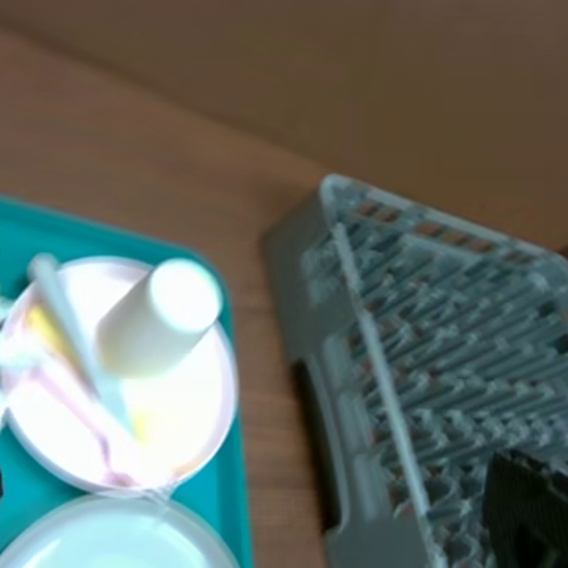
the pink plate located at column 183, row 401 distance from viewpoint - 407 mm.
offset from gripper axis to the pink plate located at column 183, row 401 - Left: 47 mm; down: 189 mm.
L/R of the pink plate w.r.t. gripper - Left.
